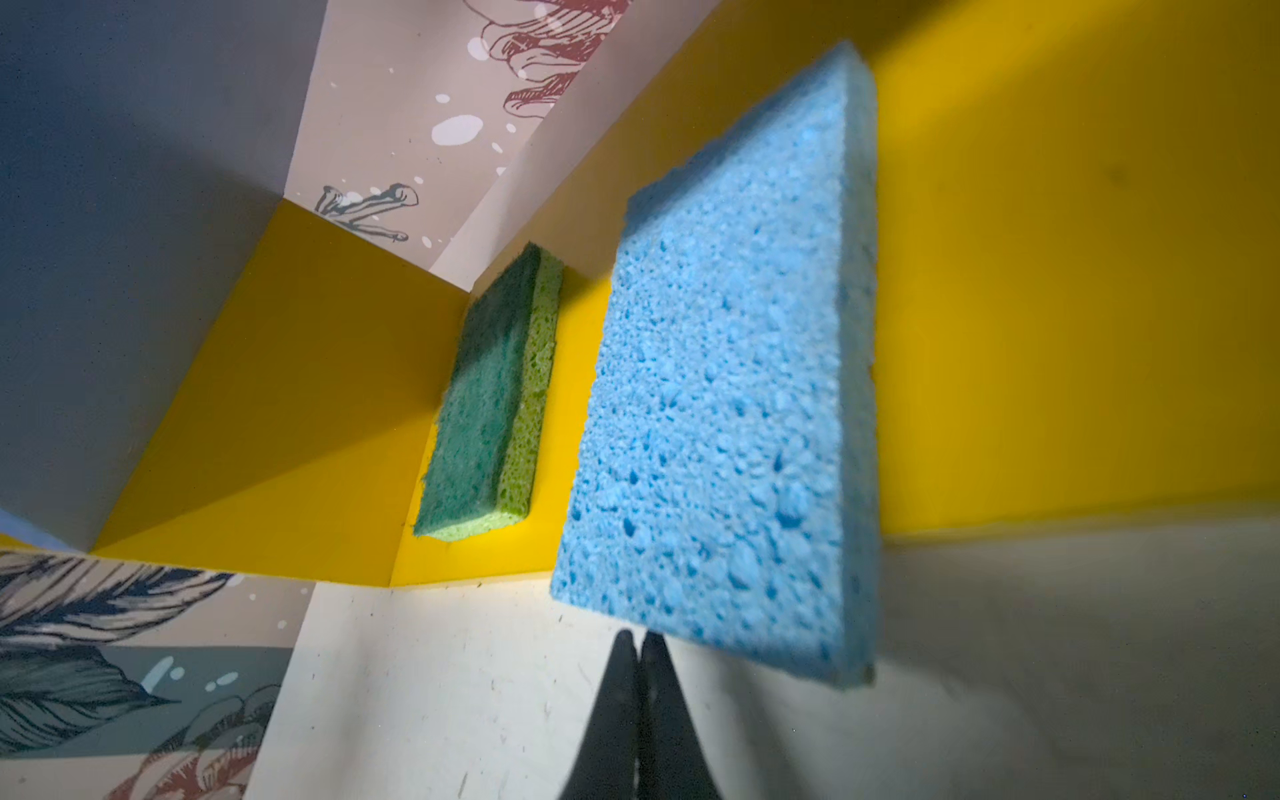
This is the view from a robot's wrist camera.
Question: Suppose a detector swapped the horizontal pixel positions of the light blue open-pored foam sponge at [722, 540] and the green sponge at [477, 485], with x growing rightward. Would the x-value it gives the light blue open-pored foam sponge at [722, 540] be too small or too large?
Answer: too small

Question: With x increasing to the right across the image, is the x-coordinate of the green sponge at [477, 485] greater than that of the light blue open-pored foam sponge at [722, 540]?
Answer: no

